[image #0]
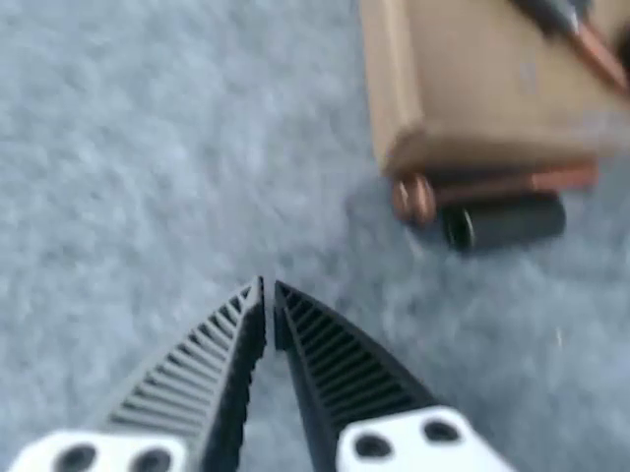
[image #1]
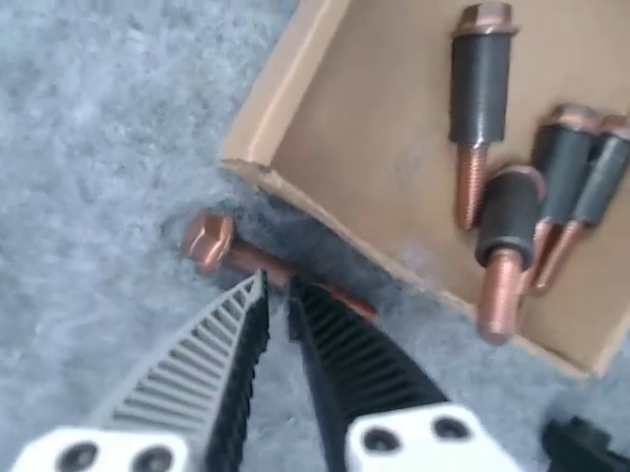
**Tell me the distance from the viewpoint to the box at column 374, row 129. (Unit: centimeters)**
Close to 14.4 centimetres.

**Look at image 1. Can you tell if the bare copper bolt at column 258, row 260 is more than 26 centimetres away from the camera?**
No.

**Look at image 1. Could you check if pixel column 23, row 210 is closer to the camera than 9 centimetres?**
No.

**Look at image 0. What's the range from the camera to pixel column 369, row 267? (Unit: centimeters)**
It's about 14.4 centimetres away.

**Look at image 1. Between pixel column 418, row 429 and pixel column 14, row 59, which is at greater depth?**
Probably pixel column 14, row 59.

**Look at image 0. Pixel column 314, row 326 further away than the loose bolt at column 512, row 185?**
No.

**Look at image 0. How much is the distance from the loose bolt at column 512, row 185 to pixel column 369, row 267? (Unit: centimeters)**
5.2 centimetres

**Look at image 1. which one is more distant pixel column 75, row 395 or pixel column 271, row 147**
I think pixel column 75, row 395.

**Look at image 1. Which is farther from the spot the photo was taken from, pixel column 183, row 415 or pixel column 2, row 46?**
The farther one is pixel column 2, row 46.

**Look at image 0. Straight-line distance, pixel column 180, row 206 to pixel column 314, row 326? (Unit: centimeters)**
~6.8 centimetres

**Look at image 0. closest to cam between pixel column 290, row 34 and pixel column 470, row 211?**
It's pixel column 470, row 211.

